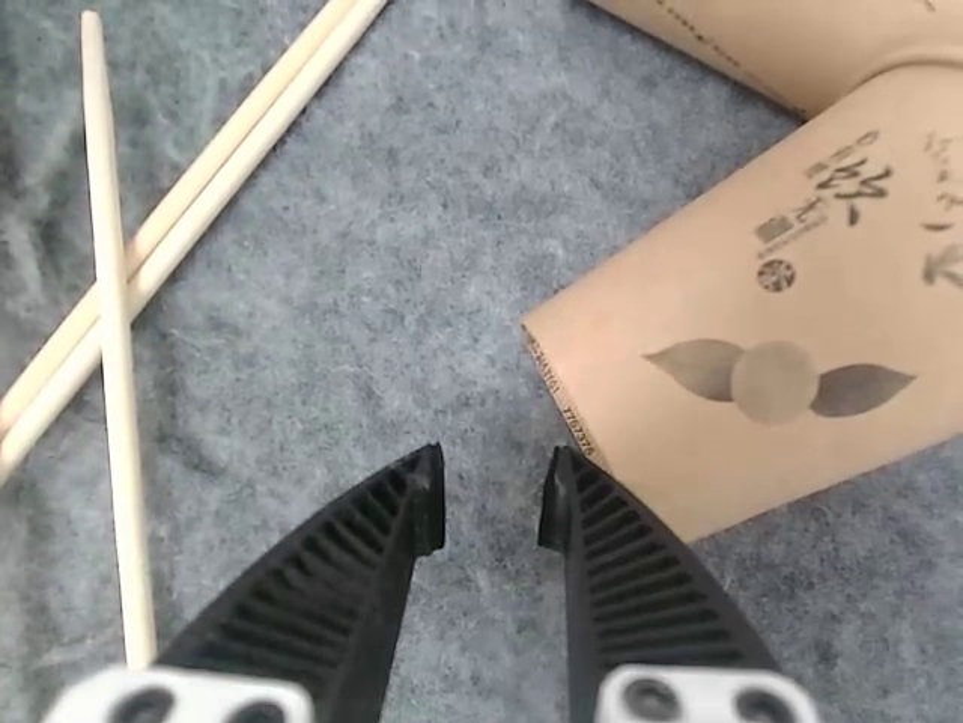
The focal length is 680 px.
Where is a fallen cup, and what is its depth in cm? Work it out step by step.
Position in the image: (753, 392)
Edge pixels: (720, 185), (904, 453)
Size in pixels = sqrt((904 - 720)^2 + (453 - 185)^2) = 325 px
Real size: about 5.6 cm
Distance = focal length * real size / size in pixels = 680 * 5.6 / 325 = 11.7 cm
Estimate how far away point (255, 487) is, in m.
0.15
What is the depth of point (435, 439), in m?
0.16
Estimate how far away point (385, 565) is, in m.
0.10
